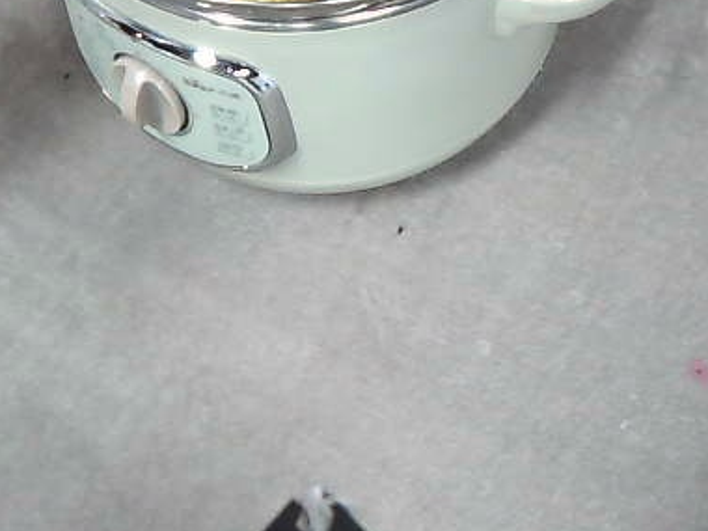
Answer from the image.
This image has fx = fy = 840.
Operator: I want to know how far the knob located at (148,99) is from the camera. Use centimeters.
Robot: About 36.3 cm
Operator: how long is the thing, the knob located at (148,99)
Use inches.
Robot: About 1.5 in
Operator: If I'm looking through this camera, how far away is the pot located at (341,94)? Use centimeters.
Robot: About 35.1 cm
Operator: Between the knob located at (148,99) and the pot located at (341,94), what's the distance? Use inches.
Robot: About 3.3 in
